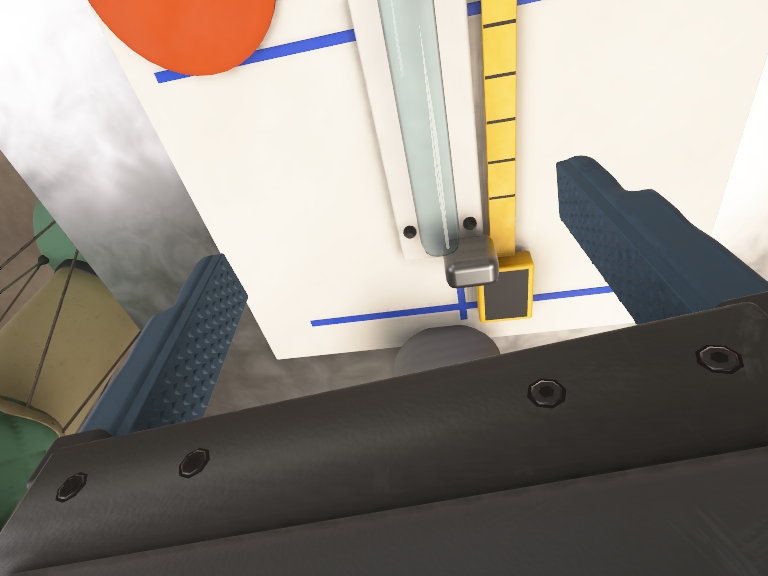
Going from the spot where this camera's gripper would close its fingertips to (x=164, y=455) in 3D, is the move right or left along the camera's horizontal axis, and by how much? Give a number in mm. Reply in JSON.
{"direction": "left", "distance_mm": 35}

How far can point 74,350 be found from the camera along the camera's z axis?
117.2cm

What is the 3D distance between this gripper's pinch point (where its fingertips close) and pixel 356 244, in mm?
419

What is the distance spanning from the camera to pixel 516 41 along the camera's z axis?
0.404 meters

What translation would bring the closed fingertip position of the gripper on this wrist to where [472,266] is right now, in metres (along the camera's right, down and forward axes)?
(0.095, -0.006, 0.343)

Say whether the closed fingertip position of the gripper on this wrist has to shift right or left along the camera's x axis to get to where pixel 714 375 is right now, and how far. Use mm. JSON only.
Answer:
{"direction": "right", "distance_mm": 38}

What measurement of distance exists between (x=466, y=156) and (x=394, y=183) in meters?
0.082

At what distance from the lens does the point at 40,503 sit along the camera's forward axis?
0.223 feet

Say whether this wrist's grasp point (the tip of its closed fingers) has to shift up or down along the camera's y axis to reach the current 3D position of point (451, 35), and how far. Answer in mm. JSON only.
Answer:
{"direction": "up", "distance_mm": 206}

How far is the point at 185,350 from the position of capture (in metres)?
0.121

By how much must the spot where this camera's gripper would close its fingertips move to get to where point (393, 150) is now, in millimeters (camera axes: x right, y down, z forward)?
(8, -126, 320)

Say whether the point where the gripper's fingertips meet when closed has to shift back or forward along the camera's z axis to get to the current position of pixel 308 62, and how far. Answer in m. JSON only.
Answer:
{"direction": "forward", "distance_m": 0.281}

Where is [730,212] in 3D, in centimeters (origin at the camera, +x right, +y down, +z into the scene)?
(40.7, -8.9, 53.1)

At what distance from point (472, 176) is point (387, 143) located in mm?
98

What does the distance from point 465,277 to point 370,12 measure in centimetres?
27.3

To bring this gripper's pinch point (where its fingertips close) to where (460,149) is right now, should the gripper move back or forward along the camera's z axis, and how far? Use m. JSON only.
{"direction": "forward", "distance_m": 0.316}

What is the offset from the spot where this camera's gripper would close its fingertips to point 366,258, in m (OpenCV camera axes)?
(-0.024, -0.020, 0.430)

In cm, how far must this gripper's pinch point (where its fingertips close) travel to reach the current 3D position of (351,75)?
34.5

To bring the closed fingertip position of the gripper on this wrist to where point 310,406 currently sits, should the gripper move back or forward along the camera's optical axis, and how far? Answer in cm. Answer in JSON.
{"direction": "back", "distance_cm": 8.4}

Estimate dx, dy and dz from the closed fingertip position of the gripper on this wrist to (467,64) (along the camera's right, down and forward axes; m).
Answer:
(0.075, -0.187, 0.263)
